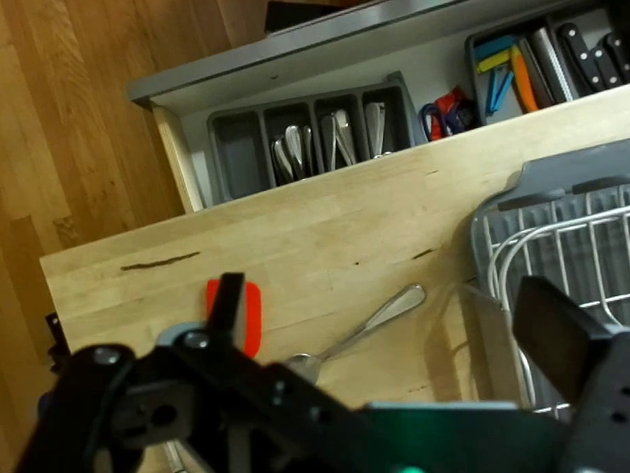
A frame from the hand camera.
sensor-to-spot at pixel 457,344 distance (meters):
0.526
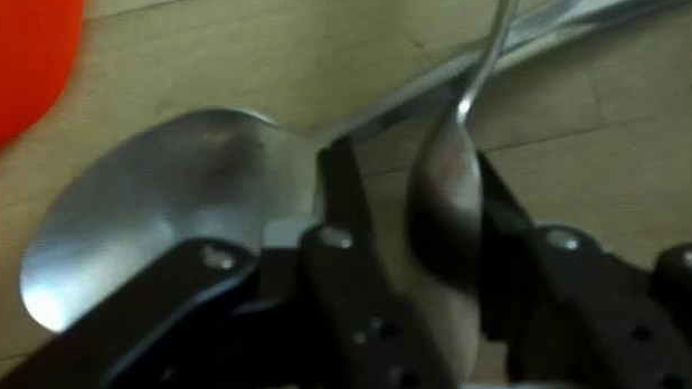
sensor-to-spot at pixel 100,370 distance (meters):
0.095
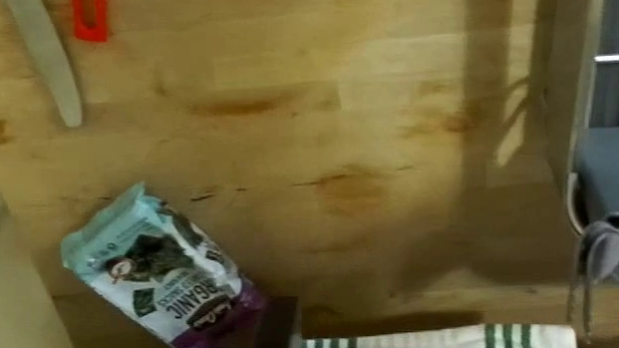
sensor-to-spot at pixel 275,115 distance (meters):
0.502
